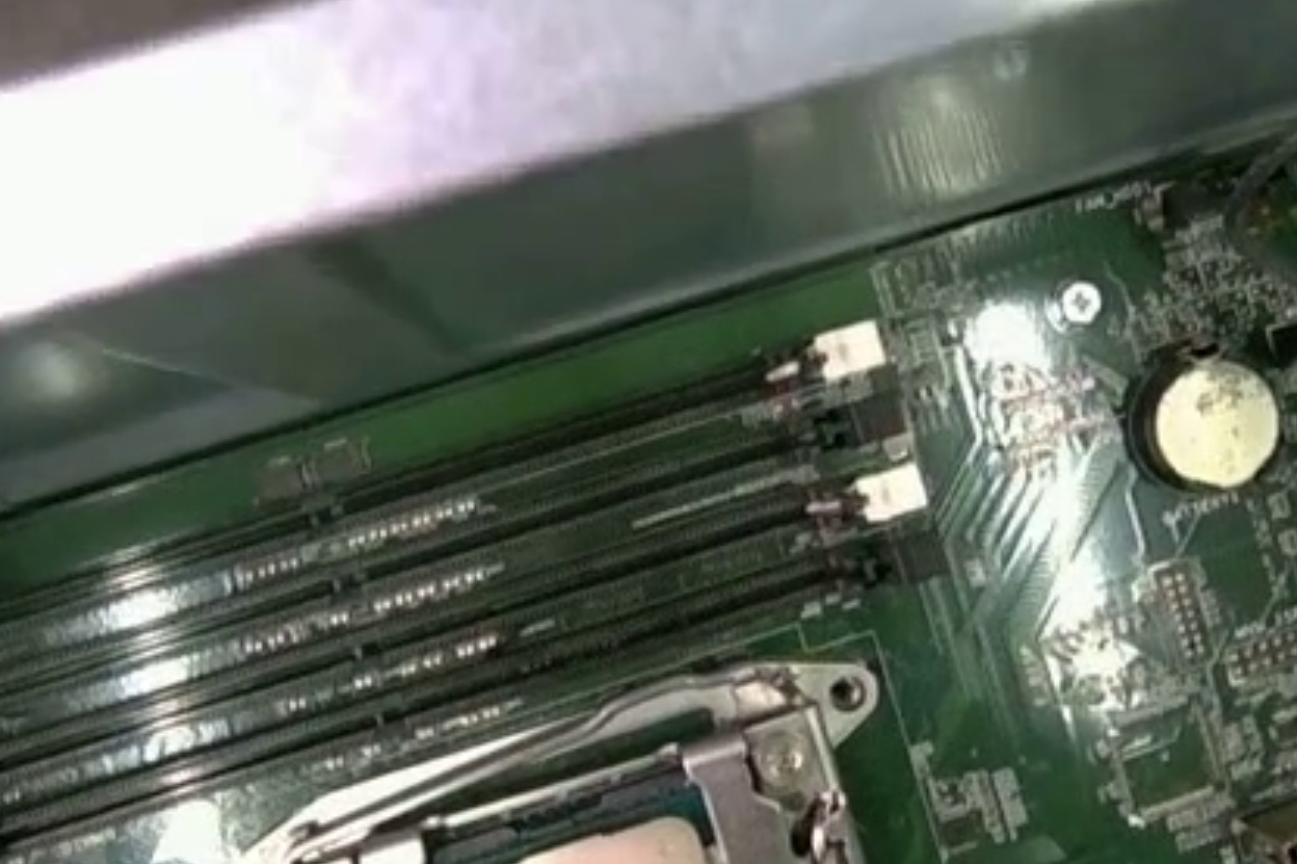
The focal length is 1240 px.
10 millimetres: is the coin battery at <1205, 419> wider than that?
yes
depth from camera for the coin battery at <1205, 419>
187 millimetres
